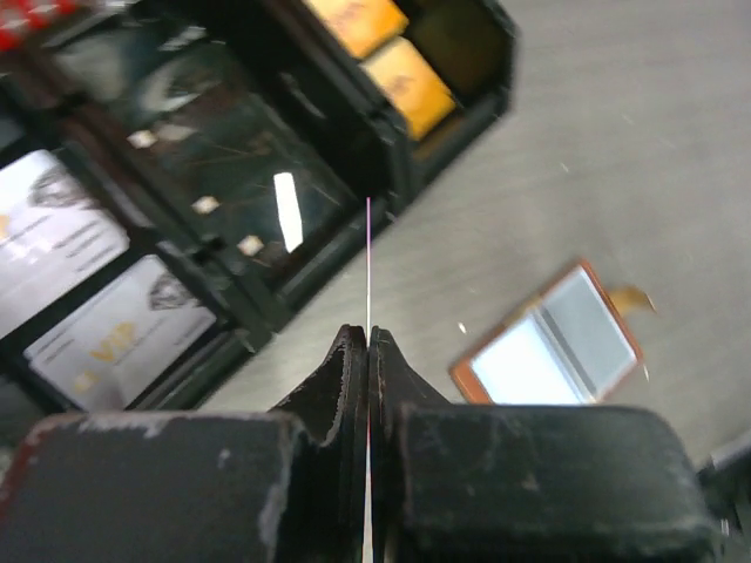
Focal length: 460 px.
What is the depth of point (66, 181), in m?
0.251
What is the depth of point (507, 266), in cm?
36.5
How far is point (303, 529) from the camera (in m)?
0.050
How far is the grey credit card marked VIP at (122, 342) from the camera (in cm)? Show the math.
Actual span ≈ 5.8 cm
Edges: (86, 303), (156, 377)
Span in pixels = √((156 - 86)² + (377 - 303)²) = 102 px
Distance from the camera = focal length × actual span / span in pixels = 460 × 5.8 / 102 = 26.2 cm
